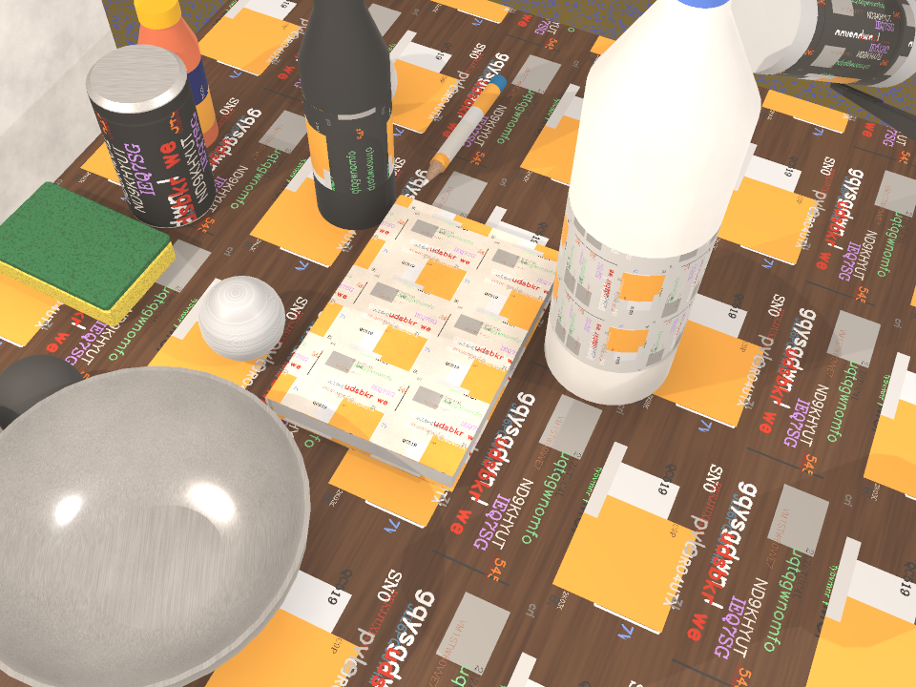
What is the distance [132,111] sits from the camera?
0.66m

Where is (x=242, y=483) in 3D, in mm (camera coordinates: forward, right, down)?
(625, -132, 85)

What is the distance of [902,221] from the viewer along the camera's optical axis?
30.70 inches

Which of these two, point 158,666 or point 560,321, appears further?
point 560,321

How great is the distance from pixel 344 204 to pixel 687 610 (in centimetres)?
36.4

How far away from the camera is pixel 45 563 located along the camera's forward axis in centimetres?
59.6

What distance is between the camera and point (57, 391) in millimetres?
594

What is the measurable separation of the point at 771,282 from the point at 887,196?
13.7 centimetres

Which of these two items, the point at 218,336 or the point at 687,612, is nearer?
the point at 687,612

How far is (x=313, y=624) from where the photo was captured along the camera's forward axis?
0.59 metres

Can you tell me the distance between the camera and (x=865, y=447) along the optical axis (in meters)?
0.67

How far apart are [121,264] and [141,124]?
100mm

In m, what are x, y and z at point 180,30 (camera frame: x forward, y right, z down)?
(0.727, -0.197, -0.223)

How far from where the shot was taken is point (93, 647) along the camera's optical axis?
0.57 meters

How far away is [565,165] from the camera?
31.72 inches

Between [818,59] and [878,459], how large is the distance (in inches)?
10.14

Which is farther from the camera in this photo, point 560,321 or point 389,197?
point 389,197
